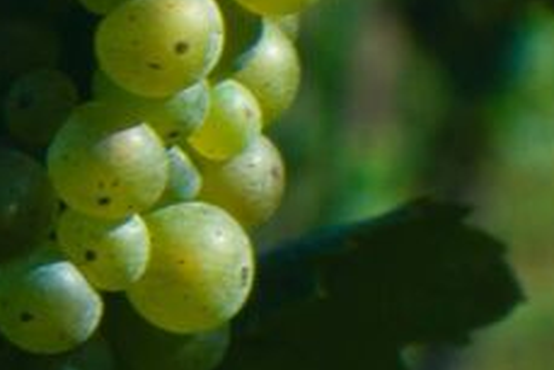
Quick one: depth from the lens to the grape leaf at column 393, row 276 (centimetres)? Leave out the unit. 53.0
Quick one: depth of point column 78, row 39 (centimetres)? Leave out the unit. 46.3
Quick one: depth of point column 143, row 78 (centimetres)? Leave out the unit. 44.8
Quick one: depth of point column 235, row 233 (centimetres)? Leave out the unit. 46.1
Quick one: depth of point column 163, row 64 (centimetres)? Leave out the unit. 44.7
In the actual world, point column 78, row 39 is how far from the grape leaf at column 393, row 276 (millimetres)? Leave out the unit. 85
